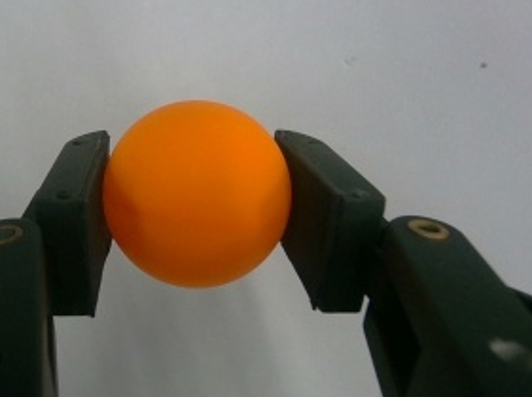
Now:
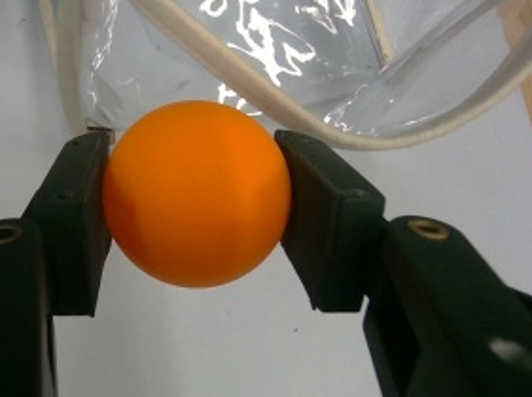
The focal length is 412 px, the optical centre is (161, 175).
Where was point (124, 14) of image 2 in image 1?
out of view
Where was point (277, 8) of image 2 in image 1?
out of view
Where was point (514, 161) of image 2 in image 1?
out of view
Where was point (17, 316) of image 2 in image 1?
on the gripper
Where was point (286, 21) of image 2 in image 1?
out of view
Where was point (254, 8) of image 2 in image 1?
out of view
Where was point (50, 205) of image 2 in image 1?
on the gripper
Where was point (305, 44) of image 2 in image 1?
out of view
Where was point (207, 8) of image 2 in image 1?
out of view
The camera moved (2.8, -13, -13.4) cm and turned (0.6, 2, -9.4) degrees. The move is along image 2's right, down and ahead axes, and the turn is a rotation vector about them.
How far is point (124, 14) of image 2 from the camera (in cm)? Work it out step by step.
In image 1: out of view, so can't triangulate
Estimated depth ≈ 32.2 cm
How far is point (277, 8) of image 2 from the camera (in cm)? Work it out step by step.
In image 1: out of view, so can't triangulate
Estimated depth ≈ 31.3 cm
